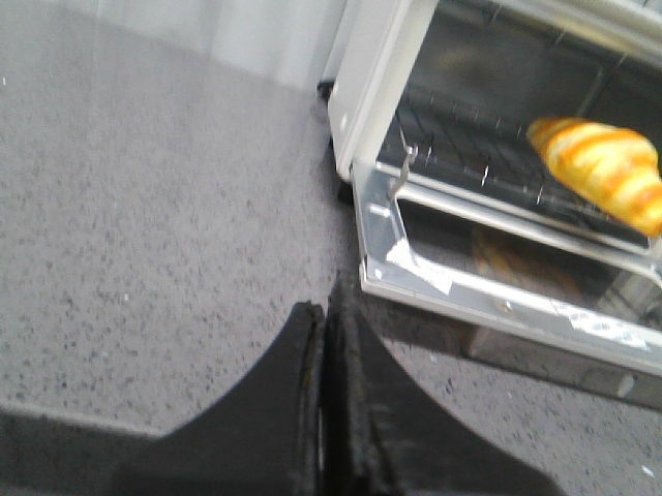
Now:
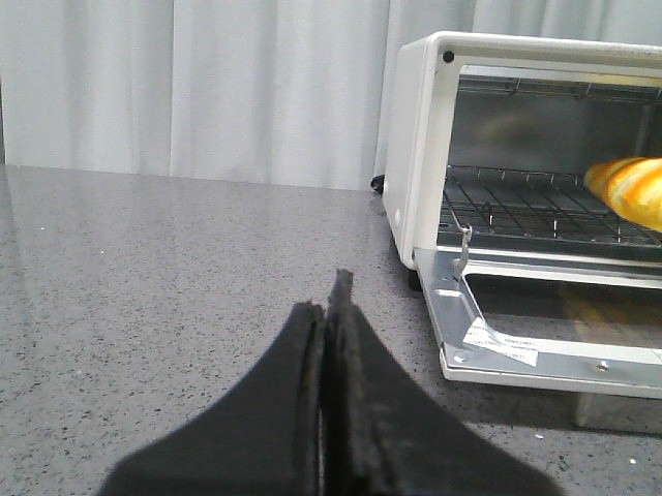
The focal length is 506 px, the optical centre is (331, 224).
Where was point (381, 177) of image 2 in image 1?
[330, 81]
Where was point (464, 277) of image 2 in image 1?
[396, 200]
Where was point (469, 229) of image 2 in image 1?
[413, 151]
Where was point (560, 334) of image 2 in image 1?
[468, 269]
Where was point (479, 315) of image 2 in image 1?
[404, 237]
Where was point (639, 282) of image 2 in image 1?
[548, 238]
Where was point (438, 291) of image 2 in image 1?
[369, 207]
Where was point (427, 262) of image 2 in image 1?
[363, 178]
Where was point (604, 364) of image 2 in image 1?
[508, 305]
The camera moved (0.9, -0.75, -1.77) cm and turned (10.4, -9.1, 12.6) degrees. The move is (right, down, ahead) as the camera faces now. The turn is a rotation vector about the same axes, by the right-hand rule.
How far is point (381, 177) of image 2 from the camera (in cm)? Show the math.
Match in image 1: (330, 81)
Lens distortion: small
With the camera's turn undone = (330, 81) rotated by (-10.4, 9.1, -12.6) degrees = (389, 170)
Parallax in x = 389 - 381 = 8 px, too small to triangulate
Estimated depth ~ 76.3 cm
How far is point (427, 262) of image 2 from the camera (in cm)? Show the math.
Match in image 1: (363, 178)
Lens distortion: small
With the camera's turn undone = (363, 178) rotated by (-10.4, 9.1, -12.6) degrees = (444, 255)
Parallax in x = 444 - 427 = 17 px
Pixels from centre = 444 - 331 = 113 px
Depth = (focal length * move right - pixels from centre * move ahead) / parallax = (506 * 0.9 - 113 * (-1.77)) / 17 = (455.4 - (-200.01)) / 17 = 655.41 / 17 = 38.6 cm
